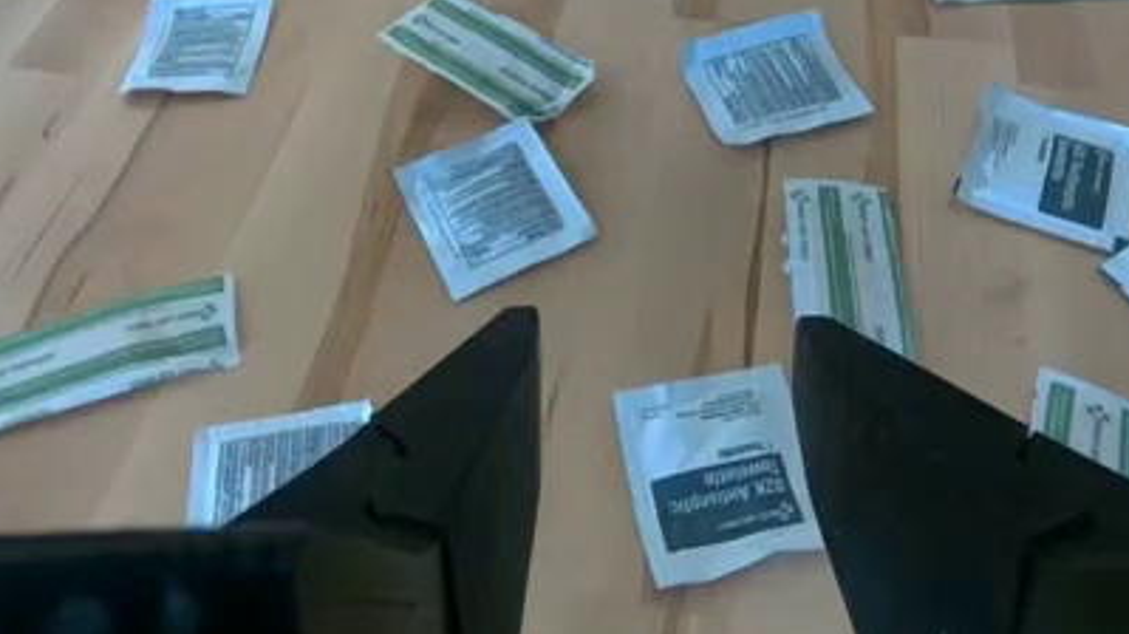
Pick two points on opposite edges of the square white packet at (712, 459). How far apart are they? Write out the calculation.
Physical span ≈ 5.2 cm
Edges: (695, 381), (737, 568)
Span in the image = √((737 − 695)² + (568 − 381)²) = 192 px
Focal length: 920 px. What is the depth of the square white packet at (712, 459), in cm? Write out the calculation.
Distance = focal length × physical span / span in the image = 920 × 5.2 / 192 = 24.9 cm
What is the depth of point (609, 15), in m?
0.37
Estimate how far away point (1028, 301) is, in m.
0.28
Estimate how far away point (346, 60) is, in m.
0.36
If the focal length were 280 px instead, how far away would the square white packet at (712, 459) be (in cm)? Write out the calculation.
Distance = focal length × physical span / span in the image = 280 × 5.2 / 192 = 7.6 cm
